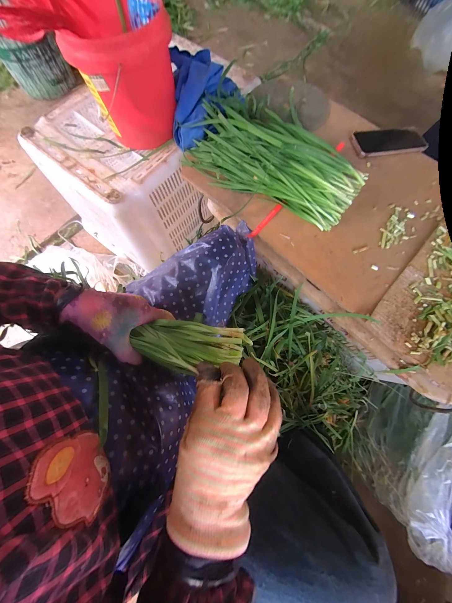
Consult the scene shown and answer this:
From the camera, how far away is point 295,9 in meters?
1.440

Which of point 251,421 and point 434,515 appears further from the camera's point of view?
point 434,515

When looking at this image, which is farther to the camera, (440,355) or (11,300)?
(440,355)

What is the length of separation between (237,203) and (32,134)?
579 mm

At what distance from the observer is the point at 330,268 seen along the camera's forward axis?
414 millimetres

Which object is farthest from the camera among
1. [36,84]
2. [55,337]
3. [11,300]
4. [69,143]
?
[36,84]

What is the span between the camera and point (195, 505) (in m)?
0.174

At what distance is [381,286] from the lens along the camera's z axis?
1.333ft

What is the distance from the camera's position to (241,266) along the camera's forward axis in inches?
15.58

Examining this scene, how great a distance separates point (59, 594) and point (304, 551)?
260mm

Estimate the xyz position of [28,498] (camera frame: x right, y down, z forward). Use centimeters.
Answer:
(-13.4, 13.4, 14.5)

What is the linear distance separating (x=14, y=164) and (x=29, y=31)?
97.8 centimetres

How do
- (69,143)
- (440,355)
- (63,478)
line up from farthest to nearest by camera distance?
1. (69,143)
2. (440,355)
3. (63,478)

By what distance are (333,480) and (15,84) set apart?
218.4cm

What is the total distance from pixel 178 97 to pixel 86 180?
29.0cm

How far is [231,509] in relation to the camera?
17.9cm

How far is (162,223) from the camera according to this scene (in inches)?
24.30

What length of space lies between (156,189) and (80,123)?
0.314 meters

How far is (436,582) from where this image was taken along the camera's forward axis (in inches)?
22.01

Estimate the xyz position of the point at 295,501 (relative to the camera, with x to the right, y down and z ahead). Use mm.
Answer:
(94, 270, 289)

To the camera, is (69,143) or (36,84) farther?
(36,84)

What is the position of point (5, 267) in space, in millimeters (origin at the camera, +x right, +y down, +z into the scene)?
(-262, -40, 254)

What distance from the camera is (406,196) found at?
472 mm
